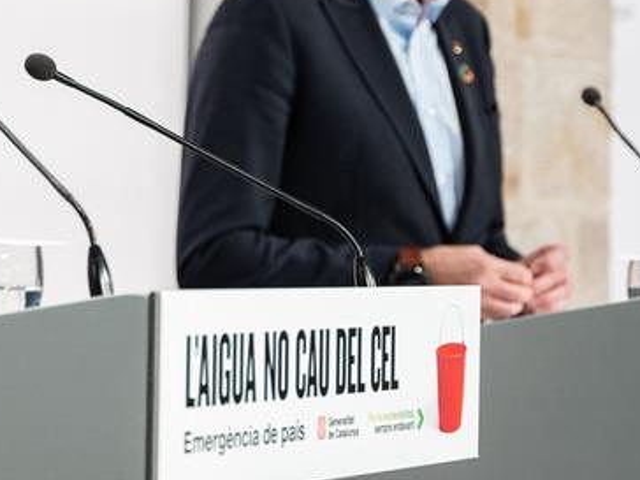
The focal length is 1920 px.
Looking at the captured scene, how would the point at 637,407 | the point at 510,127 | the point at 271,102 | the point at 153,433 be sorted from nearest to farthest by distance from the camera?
the point at 153,433
the point at 637,407
the point at 271,102
the point at 510,127

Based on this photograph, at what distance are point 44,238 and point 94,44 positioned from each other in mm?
459

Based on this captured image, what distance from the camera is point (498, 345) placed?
233 centimetres

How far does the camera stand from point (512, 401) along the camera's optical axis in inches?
92.2

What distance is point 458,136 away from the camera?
3.12m

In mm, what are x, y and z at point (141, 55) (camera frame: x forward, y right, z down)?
(4438, -413, -429)

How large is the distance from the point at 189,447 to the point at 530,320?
0.99 metres

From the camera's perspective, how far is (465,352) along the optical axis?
71.1 inches

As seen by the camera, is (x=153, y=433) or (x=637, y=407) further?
(x=637, y=407)

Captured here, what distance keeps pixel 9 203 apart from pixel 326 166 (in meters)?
1.28

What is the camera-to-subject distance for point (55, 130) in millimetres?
4166

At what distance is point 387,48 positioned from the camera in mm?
3048

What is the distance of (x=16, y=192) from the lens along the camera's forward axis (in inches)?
160

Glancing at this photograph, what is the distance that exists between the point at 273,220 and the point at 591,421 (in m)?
0.82

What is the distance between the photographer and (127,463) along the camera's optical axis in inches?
54.4

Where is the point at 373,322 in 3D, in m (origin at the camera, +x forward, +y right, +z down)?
(1.66, 0.04, 0.07)

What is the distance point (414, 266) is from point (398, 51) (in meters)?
0.48

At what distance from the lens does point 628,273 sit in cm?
270

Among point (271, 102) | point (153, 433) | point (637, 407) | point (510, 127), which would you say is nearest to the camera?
point (153, 433)

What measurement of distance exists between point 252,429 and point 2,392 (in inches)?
7.8

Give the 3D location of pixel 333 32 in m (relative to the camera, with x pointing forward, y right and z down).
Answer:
(2.99, 0.02, -0.32)

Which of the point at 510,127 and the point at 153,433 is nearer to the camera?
the point at 153,433
